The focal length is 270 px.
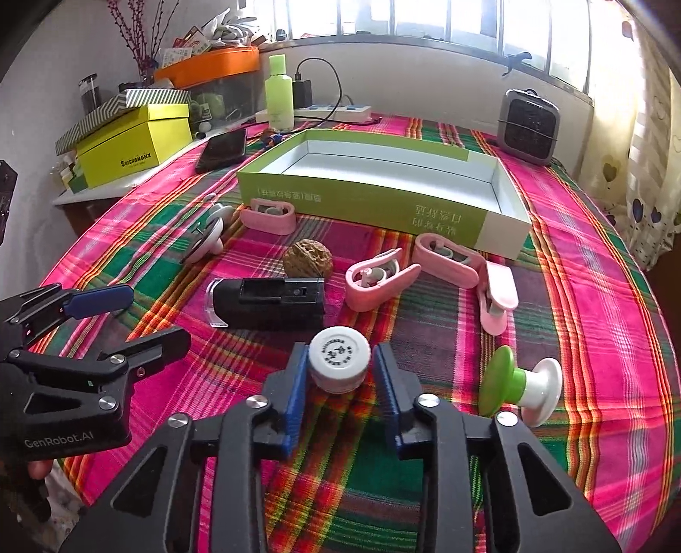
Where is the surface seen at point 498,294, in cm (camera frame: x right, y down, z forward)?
(8.4, 0.9, 12.2)

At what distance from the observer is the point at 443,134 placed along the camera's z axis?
42.3cm

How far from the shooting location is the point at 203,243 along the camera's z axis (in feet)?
0.525

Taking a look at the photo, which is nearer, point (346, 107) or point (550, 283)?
point (550, 283)

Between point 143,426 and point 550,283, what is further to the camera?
point 550,283

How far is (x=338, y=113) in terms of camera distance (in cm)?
45.8

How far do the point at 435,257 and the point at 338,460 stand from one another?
12.4 cm

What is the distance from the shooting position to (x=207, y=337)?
0.135 metres

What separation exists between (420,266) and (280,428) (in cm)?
13.0

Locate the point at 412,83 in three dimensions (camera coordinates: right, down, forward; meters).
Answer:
(0.181, -0.488, 0.519)

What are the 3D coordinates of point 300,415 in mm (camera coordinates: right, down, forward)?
(-14, 49, 84)

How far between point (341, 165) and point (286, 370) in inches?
9.95

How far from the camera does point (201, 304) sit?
0.152 meters

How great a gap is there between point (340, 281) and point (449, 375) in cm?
8.5

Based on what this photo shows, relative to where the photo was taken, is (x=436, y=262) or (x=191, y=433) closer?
(x=191, y=433)

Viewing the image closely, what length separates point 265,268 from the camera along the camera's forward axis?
6.86 inches

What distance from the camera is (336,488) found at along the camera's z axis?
0.082 metres

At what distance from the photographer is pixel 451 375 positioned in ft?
0.385

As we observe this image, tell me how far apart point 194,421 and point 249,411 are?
0.020 m

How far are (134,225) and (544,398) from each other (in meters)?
0.376

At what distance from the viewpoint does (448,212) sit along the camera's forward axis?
0.555ft

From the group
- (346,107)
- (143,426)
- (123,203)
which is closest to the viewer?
(143,426)

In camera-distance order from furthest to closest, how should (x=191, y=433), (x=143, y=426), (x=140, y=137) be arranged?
(x=140, y=137) → (x=143, y=426) → (x=191, y=433)
